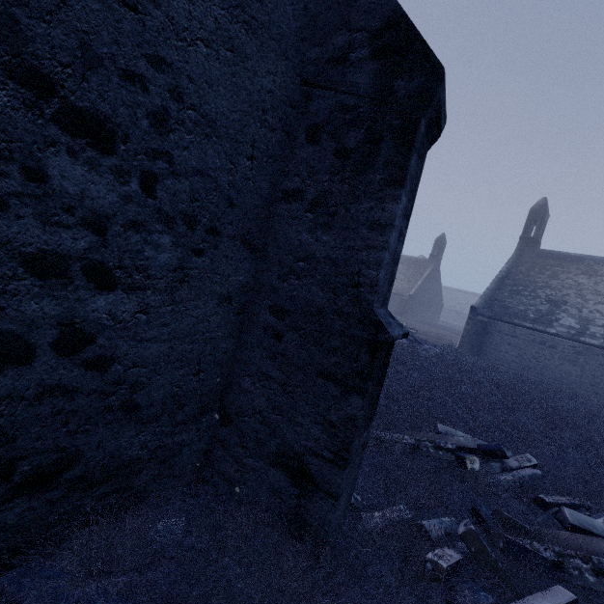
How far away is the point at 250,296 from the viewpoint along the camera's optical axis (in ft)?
9.07

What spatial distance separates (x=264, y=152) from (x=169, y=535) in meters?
3.17

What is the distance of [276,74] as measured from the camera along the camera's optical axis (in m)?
2.37

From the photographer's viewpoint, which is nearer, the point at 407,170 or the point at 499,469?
the point at 407,170

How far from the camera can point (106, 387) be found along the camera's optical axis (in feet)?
6.86

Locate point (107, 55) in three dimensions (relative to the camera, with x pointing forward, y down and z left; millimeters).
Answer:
(1641, -1312, 1035)

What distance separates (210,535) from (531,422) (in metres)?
8.57

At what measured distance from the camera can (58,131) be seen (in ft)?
5.20

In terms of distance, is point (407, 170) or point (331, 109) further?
point (331, 109)

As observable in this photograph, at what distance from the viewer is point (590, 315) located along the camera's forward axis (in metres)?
18.7

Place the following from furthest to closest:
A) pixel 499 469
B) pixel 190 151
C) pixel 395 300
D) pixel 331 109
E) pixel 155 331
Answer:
pixel 395 300 → pixel 499 469 → pixel 331 109 → pixel 155 331 → pixel 190 151

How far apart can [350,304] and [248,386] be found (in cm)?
119

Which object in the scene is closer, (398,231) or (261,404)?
(398,231)

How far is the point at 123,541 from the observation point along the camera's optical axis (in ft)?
7.38

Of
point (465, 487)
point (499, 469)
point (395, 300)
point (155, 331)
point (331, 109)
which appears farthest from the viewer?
point (395, 300)

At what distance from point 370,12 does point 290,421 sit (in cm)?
324

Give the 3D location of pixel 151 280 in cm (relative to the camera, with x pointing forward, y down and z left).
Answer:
(211, -15, 103)

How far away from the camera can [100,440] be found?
7.08ft

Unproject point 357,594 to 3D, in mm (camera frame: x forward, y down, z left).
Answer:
(2213, 2094, -397)

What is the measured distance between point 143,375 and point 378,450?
3.81 metres

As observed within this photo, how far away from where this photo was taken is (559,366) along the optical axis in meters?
18.2

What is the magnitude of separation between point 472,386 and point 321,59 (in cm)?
1002

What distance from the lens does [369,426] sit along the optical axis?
108 inches
